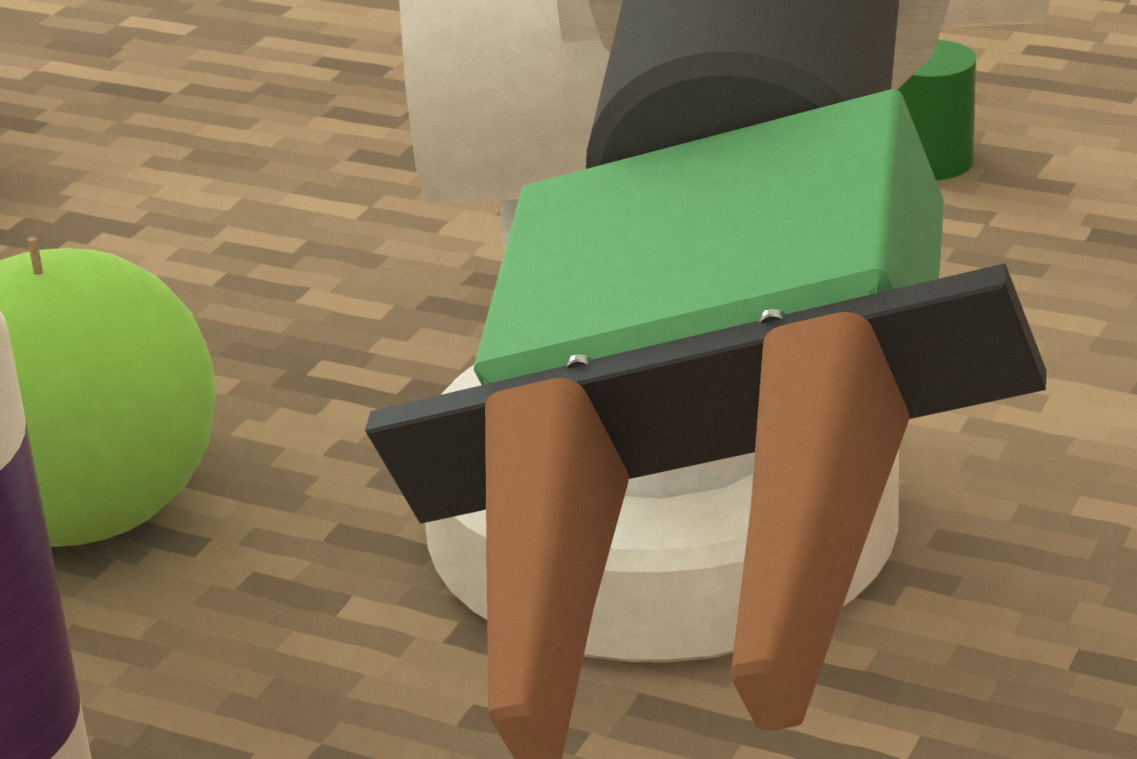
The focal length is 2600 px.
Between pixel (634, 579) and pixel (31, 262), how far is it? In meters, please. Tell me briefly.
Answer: Measured point to point, pixel (31, 262) and pixel (634, 579) are 0.189 m apart.
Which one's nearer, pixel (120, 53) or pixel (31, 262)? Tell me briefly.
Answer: Checking pixel (120, 53) against pixel (31, 262), the one with less depth is pixel (31, 262).
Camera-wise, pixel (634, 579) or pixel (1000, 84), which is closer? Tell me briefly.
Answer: Between pixel (634, 579) and pixel (1000, 84), the one more in the foreground is pixel (634, 579).
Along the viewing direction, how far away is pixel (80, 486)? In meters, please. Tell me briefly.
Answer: The camera is separated from pixel (80, 486) by 0.682 m.
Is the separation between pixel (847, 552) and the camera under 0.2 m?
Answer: No
